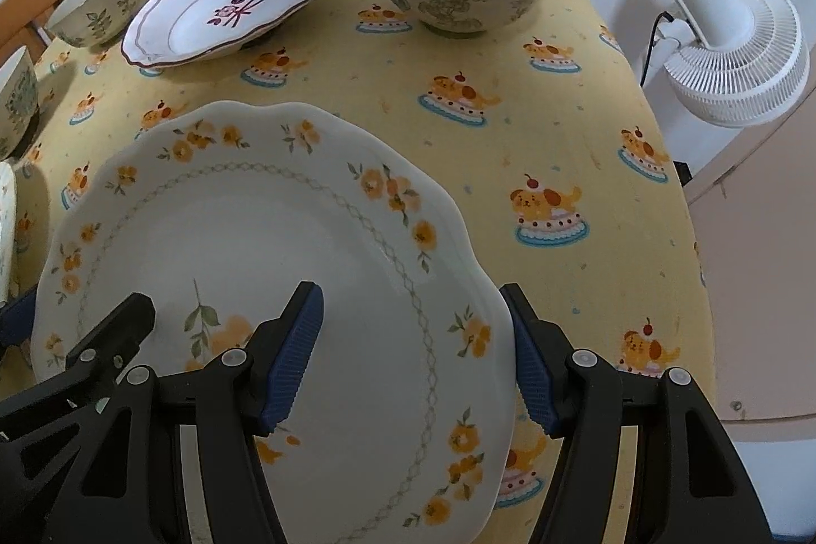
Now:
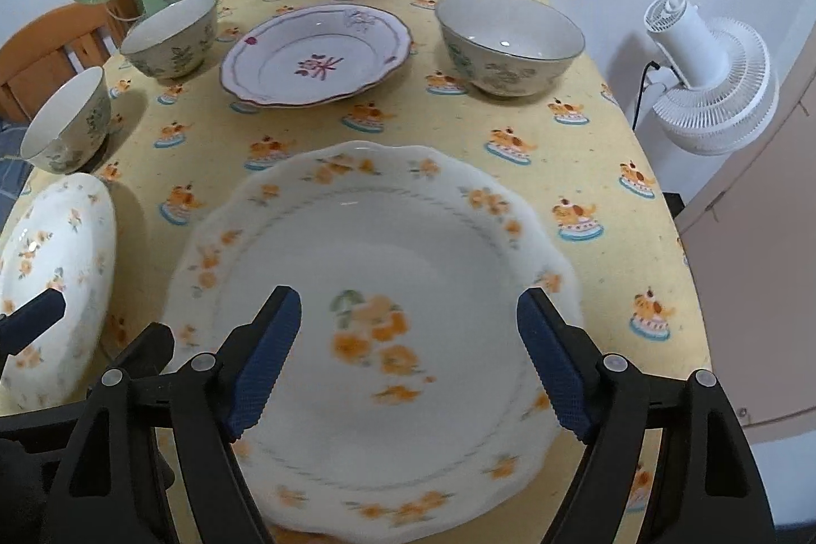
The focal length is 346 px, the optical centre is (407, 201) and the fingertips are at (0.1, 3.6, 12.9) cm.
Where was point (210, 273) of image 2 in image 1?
[73, 276]
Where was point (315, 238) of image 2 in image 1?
[174, 233]
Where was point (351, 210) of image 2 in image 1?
[213, 196]
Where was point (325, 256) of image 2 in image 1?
[183, 257]
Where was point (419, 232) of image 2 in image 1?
[293, 230]
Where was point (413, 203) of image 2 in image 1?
[289, 187]
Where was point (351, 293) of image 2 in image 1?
[205, 310]
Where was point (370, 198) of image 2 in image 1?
[235, 179]
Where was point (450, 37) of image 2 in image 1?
out of view
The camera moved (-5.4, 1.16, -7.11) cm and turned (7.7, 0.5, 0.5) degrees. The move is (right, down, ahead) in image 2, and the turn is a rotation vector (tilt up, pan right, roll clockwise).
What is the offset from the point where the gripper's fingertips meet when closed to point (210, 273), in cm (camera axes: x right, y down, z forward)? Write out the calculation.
In image 1: (73, 276)
Lens distortion: too large to triangulate
Depth ≈ 16.9 cm
Right of the camera ≈ -11.1 cm
Down from the camera ≈ 4.0 cm
From the fingertips = (right, down, depth) - fingertips = (-11.1, 4.0, 16.9) - (0.1, 3.6, 12.9) = (-11.2, 0.4, 4.0) cm
Would the fingertips close on that exact spot? no
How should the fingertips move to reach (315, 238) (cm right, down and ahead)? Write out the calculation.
In image 1: (174, 233)
Lens distortion: too large to triangulate
Depth ≈ 20.0 cm
Right of the camera ≈ -5.5 cm
Down from the camera ≈ 2.2 cm
From the fingertips = (right, down, depth) - fingertips = (-5.5, 2.2, 20.0) - (0.1, 3.6, 12.9) = (-5.6, -1.4, 7.1) cm
Would the fingertips close on that exact spot? no
